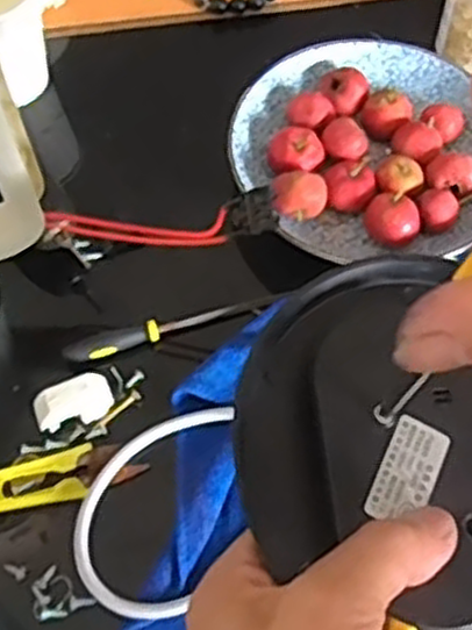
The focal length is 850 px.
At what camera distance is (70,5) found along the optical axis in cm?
61.0

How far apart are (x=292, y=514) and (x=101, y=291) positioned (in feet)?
0.88

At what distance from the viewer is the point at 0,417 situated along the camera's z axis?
534 millimetres

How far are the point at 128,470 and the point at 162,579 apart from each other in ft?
0.19

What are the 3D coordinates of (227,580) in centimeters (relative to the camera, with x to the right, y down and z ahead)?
(-0.2, 8.4, 28.9)

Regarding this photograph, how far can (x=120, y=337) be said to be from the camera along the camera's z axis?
1.590ft

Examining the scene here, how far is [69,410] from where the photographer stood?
46.3 centimetres

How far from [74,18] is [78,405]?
11.80 inches

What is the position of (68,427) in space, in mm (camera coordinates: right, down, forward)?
(-87, 57, 466)

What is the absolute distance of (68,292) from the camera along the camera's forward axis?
0.55m

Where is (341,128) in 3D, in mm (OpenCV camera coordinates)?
(65, -116, 518)

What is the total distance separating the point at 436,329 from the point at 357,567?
4.20 inches

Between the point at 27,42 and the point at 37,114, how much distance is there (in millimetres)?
57

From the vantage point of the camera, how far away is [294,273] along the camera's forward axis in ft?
1.79

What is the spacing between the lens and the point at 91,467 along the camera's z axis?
452mm

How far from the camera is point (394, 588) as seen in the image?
10.63 inches

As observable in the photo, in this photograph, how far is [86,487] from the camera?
45.1cm
